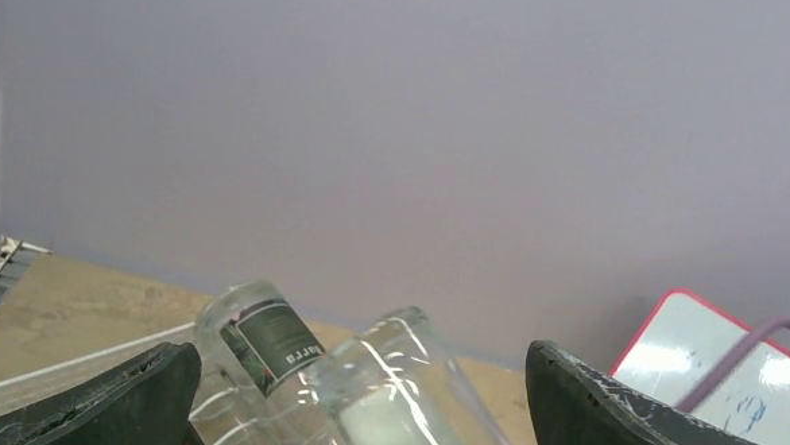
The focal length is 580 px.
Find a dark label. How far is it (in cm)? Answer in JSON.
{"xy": [274, 345], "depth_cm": 50.8}
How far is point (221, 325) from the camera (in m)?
0.523
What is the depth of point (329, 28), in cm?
62.2
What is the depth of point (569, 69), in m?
0.658
